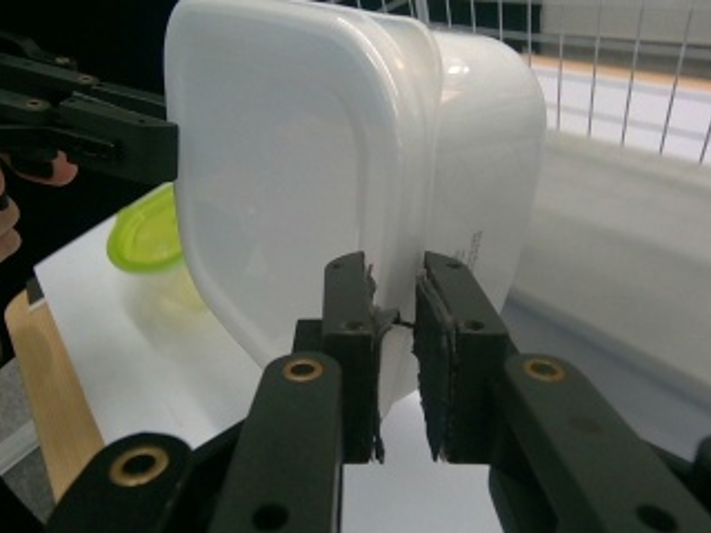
Camera distance of the point at x=67, y=303 in metres? Just the number. 0.42
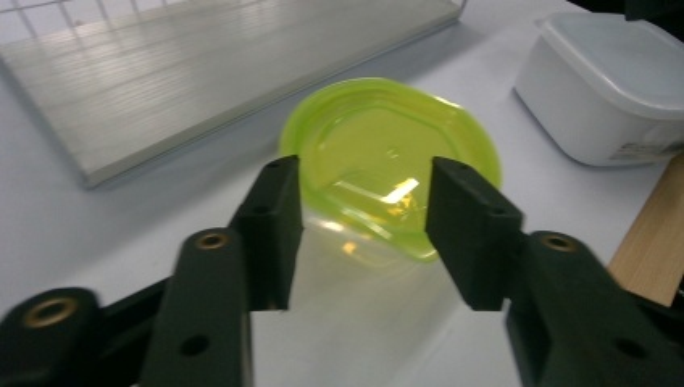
Camera distance of the point at x=399, y=23 in metres? Just the number. 0.35
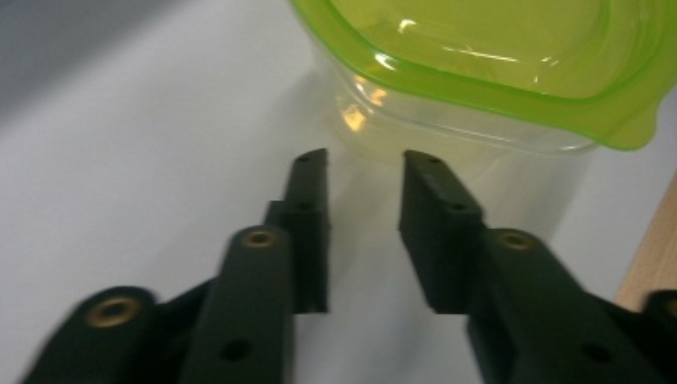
Camera distance of the point at x=49, y=318 in metres? Just the number. 0.11
